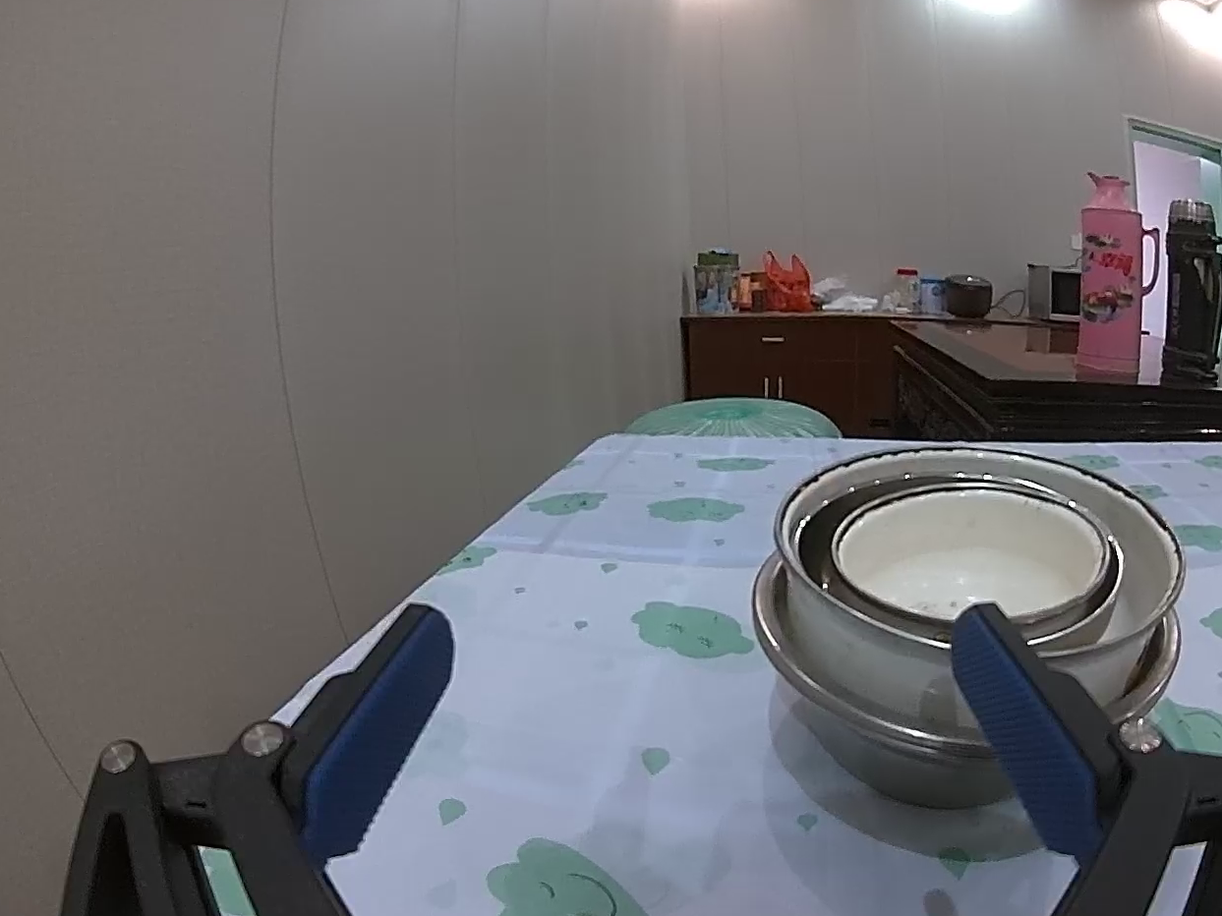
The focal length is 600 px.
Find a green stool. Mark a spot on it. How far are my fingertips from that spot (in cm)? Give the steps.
Where the fingertips would meet: pixel (697, 595), depth ≈ 13.1 cm
Green stool: pixel (757, 419), depth ≈ 133.5 cm
Forward = object depth - fingertip depth = 133.5 - 13.1 = 120.4 cm
Right of the fingertips ≈ 13.1 cm
Down from the fingertips ≈ -7.9 cm
Straight-line distance = √(forward² + right² + down²) = √(120.4² + 13.1² + (-7.9)²) = 121.4 cm
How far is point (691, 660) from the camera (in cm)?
28.5
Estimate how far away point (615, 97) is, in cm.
160.2
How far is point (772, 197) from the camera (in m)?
2.81
